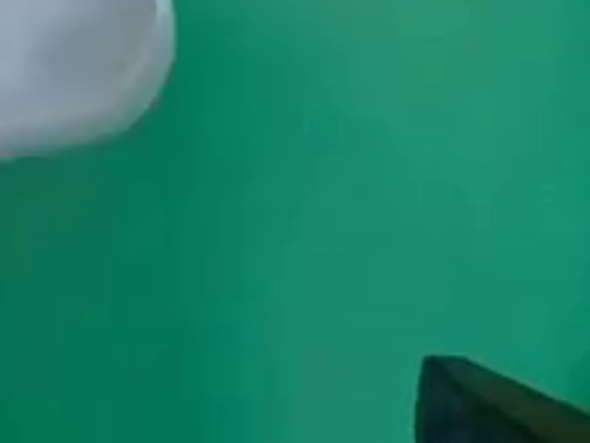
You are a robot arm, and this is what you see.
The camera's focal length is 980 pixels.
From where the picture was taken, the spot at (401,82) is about 31.3 centimetres away.
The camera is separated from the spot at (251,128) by 30.9 centimetres.
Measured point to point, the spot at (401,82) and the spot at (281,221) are 5.6 centimetres apart.
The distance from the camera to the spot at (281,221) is 31.7 centimetres.
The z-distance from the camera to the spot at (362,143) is 31.5 centimetres.
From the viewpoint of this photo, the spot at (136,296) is 31.6 centimetres away.
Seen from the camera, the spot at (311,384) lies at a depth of 33.0 centimetres.
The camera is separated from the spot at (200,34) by 30.1 centimetres.
